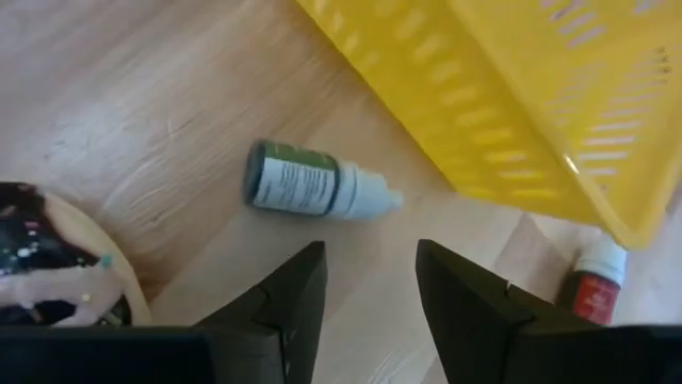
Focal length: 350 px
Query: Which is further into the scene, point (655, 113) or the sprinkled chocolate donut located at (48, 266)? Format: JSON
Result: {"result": "point (655, 113)"}
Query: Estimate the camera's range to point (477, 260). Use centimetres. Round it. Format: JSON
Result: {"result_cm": 13}
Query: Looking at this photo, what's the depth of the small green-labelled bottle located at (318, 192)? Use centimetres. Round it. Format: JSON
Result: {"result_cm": 10}
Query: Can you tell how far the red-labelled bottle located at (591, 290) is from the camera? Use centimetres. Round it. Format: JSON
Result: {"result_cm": 14}
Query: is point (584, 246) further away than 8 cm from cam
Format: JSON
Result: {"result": true}
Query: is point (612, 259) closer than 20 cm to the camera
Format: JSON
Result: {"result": true}
